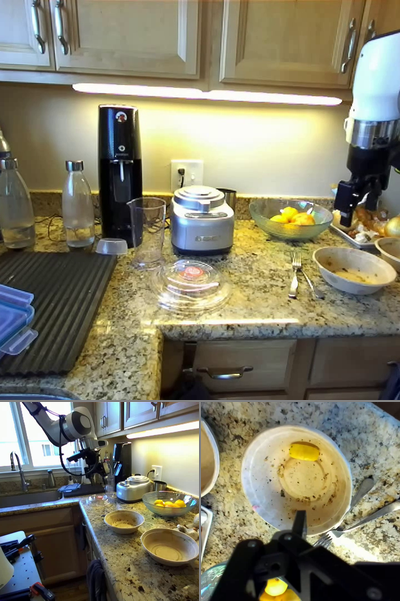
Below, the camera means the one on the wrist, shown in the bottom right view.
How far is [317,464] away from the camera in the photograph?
382mm

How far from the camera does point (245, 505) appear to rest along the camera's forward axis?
1.583 feet

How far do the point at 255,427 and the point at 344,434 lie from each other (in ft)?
0.555

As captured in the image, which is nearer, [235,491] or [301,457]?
[301,457]

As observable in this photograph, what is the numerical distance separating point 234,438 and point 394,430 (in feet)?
0.985

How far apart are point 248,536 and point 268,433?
283 mm

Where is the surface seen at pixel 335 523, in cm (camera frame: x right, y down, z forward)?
(6.4, 4.0, 36.3)

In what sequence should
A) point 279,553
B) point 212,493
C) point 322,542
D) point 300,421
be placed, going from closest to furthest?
point 279,553 < point 300,421 < point 322,542 < point 212,493

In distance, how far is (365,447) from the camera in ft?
1.127

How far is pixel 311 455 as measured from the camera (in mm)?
361

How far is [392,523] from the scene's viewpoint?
1.259 ft

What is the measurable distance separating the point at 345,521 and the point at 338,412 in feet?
0.689

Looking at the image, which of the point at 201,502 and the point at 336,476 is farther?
the point at 201,502

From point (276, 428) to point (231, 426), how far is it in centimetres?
13.4

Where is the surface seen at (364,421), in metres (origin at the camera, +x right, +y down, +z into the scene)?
(0.106, -0.134, 0.327)

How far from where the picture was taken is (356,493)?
0.382 m

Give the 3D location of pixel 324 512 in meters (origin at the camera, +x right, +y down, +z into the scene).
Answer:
(0.049, 0.021, 0.400)

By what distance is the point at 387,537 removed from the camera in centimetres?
40.0

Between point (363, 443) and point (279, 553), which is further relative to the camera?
point (363, 443)

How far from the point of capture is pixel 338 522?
35.7 centimetres

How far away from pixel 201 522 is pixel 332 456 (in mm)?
337

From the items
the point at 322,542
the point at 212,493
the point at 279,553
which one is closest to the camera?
the point at 279,553

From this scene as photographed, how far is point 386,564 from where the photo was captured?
0.302ft
